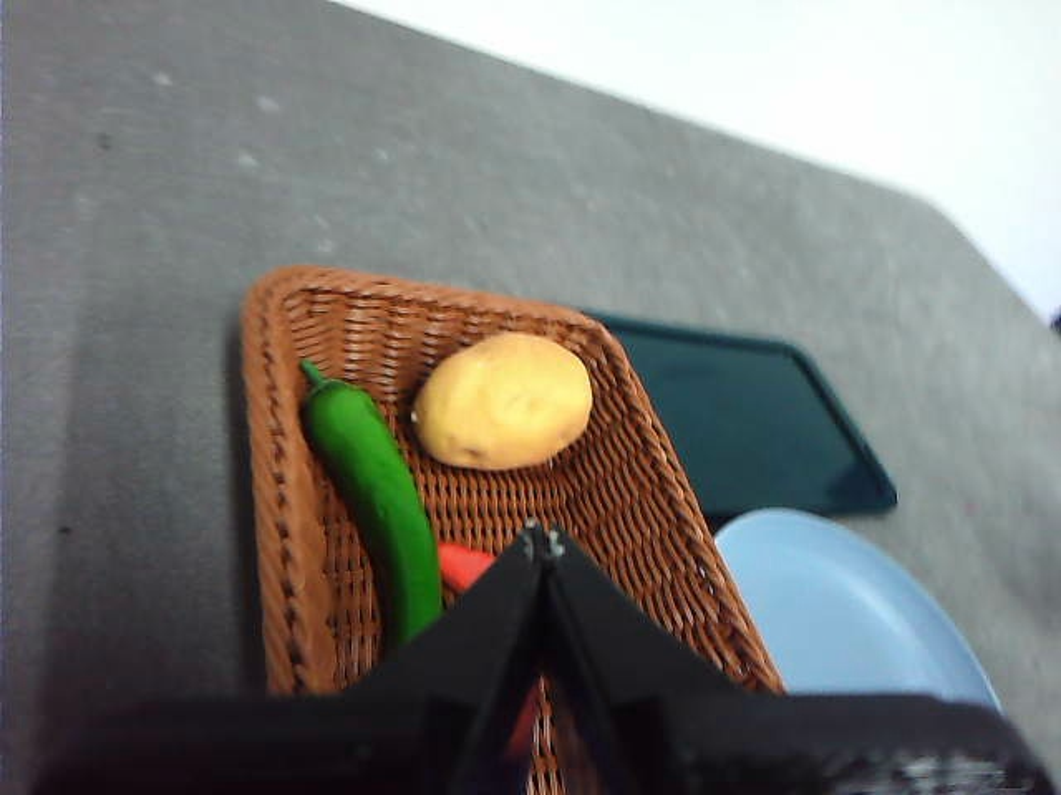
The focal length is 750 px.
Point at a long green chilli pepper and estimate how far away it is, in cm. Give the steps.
Location: (373, 491)
Edge pixels: (347, 505), (414, 481)
Apparent size = √((414 - 347)² + (505 - 481)²) = 71 px
Actual size ≈ 3.0 cm
Distance = focal length · actual size / apparent size = 750 · 3.0 / 71 = 31.7 cm
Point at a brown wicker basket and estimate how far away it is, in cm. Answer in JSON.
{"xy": [282, 499], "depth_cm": 26.1}
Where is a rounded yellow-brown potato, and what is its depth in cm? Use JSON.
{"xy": [501, 399], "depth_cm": 33.2}
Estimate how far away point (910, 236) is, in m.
0.956
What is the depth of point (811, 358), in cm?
61.4
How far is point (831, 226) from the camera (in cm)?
85.3
